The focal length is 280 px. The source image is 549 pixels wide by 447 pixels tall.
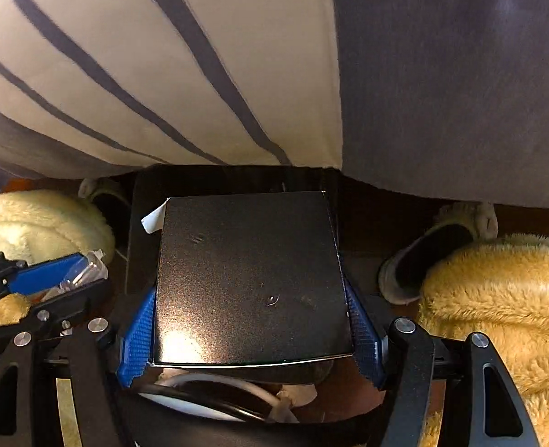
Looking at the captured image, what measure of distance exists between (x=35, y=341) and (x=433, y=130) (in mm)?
170

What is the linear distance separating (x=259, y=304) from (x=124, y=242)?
42.1 centimetres

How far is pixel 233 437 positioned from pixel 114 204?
1.355 feet

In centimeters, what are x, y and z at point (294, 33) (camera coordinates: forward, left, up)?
(6.8, -0.7, 5.5)

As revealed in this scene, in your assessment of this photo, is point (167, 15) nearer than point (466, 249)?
Yes

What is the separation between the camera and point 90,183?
1.454ft

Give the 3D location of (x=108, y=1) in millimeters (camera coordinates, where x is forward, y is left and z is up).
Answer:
(53, 49, 66)

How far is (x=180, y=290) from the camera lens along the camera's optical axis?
0.093 m

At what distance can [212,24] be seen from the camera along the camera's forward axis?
0.217 feet

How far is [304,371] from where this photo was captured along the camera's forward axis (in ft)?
0.646

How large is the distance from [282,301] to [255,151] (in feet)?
0.352

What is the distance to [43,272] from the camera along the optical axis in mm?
127

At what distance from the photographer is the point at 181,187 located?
9.59 inches

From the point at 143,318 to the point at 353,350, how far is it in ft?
0.229

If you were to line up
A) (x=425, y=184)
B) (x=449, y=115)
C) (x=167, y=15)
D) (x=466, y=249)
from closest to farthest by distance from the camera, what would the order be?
(x=167, y=15) → (x=449, y=115) → (x=425, y=184) → (x=466, y=249)

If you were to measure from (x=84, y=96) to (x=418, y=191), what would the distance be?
0.215 m

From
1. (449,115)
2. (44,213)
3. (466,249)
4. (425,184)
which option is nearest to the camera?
(449,115)

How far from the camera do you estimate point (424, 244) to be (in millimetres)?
364

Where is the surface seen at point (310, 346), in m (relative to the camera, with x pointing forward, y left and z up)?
(0.086, -0.013, -0.041)

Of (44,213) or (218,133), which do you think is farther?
(44,213)

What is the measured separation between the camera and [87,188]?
1.432 feet

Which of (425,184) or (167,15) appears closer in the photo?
(167,15)

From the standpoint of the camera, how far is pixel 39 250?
0.264m
